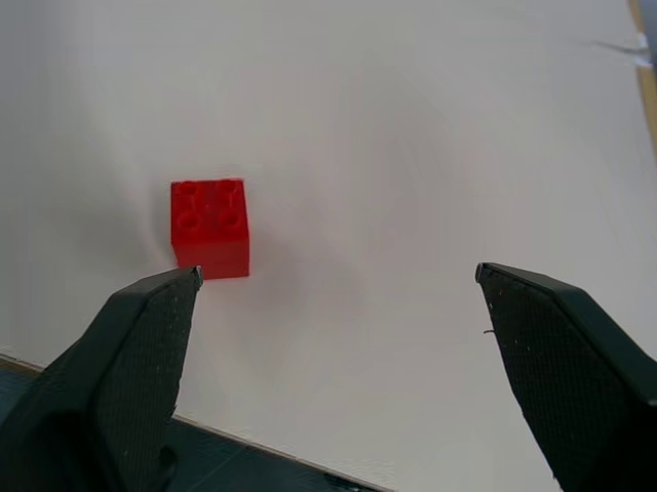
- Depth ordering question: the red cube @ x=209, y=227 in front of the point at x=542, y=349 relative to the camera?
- No
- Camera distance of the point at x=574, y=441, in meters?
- Roughly 0.067 m
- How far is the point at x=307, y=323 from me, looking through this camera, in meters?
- Roughly 0.181 m
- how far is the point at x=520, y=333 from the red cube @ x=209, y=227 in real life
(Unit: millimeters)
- Roughly 110 mm
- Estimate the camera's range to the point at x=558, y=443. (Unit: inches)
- Roughly 2.8 in
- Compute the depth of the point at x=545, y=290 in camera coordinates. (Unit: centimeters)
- Roughly 7.5 cm
